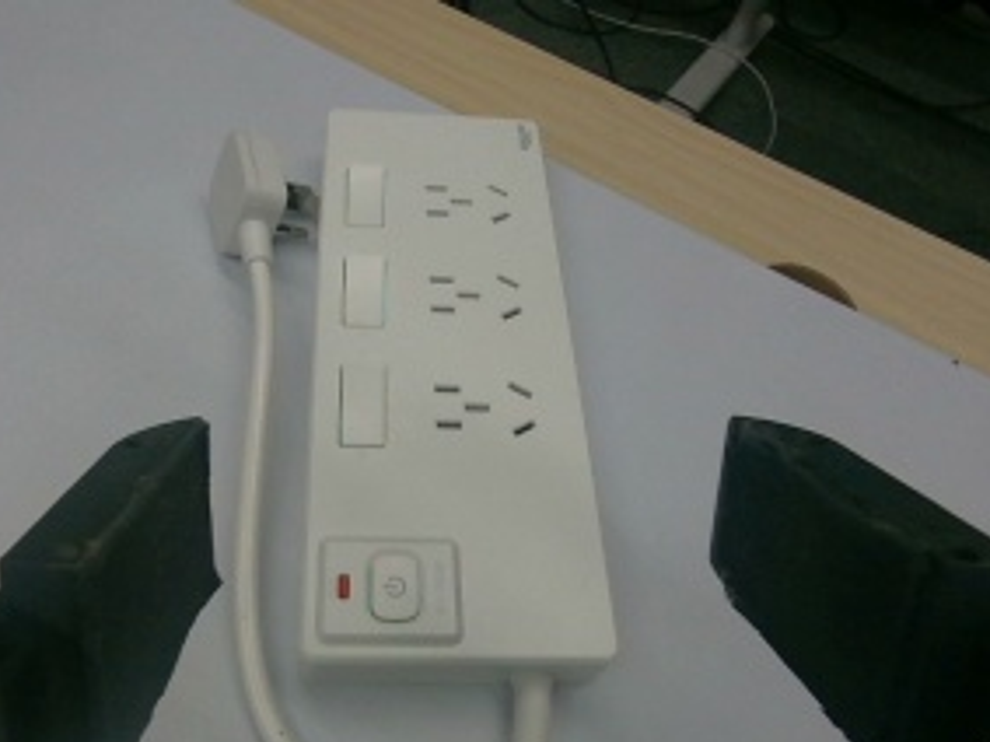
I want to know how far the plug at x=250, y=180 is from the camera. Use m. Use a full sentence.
The z-distance from the camera to the plug at x=250, y=180 is 0.260m.
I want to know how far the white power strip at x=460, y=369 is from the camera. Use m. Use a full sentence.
The z-distance from the camera to the white power strip at x=460, y=369 is 0.241m.
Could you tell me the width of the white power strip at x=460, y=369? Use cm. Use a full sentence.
The estimated width of the white power strip at x=460, y=369 is 8.3cm.
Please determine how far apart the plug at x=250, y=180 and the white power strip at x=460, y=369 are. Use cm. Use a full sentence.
From the plug at x=250, y=180 to the white power strip at x=460, y=369 it is 9.8cm.
